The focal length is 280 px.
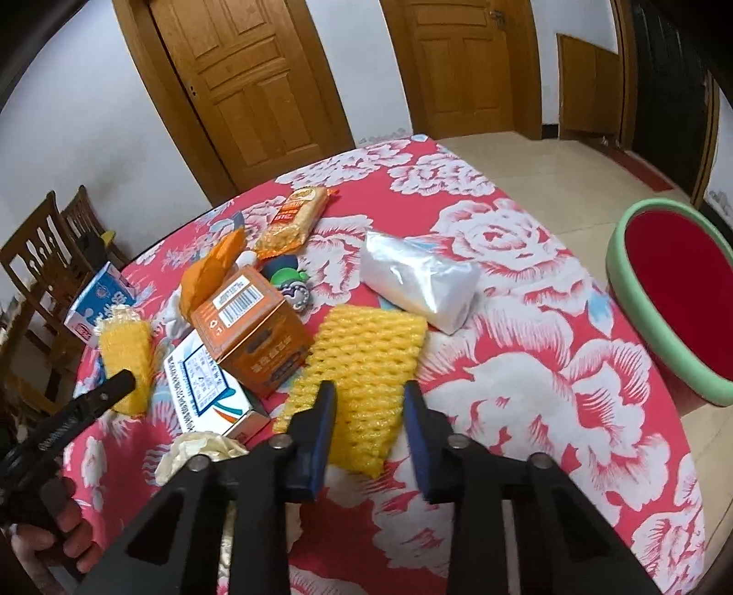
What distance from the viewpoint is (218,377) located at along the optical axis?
0.462 ft

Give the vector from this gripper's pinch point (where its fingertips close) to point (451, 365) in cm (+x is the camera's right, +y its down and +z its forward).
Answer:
(4.1, -1.3, 0.4)

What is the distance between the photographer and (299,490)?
0.065 metres

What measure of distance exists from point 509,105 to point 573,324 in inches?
86.90

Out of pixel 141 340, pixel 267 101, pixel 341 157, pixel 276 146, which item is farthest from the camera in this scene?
pixel 276 146

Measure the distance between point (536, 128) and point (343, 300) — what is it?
2.148 m

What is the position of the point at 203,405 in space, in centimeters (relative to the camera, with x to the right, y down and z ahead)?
(-9.1, 4.9, 13.2)

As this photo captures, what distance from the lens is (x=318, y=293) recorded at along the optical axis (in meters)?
0.188

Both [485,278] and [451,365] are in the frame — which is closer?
[451,365]

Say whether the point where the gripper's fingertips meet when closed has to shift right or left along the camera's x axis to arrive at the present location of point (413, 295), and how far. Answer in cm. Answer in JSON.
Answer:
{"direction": "right", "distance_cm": 2.2}

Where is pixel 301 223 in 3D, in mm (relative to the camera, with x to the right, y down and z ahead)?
(-54, -79, 220)

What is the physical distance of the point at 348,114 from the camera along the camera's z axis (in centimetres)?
126.7

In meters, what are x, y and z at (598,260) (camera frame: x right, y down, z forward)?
(0.857, -0.215, 0.770)

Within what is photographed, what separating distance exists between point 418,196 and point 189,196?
6.013 ft

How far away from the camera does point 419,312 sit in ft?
0.463

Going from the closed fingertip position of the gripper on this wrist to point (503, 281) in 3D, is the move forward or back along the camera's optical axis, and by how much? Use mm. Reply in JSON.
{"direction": "forward", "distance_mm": 25}

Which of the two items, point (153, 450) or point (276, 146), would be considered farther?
point (276, 146)

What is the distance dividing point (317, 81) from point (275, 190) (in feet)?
4.426

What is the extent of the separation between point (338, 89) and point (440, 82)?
0.697 meters

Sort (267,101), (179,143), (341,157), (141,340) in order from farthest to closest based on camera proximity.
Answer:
(267,101) > (179,143) > (341,157) > (141,340)

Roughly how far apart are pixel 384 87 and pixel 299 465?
1.705 m

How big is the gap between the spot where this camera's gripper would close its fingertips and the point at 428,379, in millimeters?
30

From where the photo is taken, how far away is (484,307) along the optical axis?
14.7 centimetres

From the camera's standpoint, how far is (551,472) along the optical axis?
0.191 ft

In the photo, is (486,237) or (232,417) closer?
(232,417)

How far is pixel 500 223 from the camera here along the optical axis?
0.608 feet

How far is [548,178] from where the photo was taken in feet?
3.697
